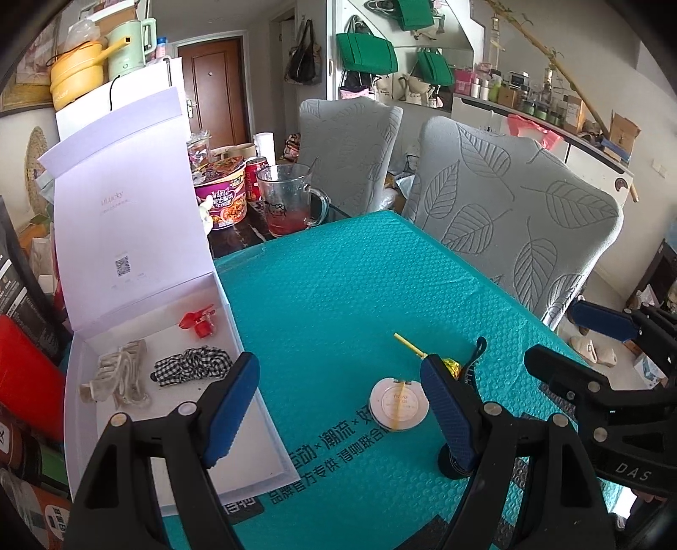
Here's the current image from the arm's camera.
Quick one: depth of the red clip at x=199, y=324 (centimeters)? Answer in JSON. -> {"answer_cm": 25.3}
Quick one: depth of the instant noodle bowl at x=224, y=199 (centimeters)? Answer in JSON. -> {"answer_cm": 40.7}
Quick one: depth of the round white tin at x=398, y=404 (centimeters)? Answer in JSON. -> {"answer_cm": 20.4}
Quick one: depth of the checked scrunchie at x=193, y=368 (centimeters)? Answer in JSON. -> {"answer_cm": 21.6}
